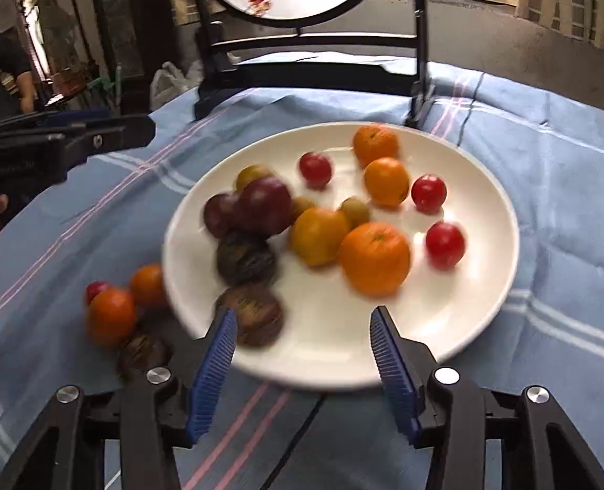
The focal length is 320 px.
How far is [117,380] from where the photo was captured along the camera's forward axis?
0.594 feet

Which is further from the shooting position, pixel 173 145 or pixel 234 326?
pixel 173 145

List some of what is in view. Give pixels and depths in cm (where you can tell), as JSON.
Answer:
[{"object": "person", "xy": [14, 69]}, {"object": "white plate", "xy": [465, 295], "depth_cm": 17.9}]

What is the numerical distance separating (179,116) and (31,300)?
1.236ft

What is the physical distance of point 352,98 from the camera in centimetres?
43.9

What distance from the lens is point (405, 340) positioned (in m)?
0.093

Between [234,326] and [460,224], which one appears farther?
[460,224]

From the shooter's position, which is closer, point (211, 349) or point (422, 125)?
point (211, 349)

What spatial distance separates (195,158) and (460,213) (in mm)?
295

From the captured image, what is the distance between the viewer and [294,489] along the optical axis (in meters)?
0.129

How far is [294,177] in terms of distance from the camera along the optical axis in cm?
29.8

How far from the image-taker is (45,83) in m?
2.275

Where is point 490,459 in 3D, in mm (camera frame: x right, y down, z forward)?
(97, 113, 118)

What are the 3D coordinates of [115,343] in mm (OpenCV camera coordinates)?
(-123, 66, 182)

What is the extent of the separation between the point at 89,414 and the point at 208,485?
0.363ft

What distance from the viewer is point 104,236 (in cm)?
28.6

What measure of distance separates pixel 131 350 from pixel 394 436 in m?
0.161

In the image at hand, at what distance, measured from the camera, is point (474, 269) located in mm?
189
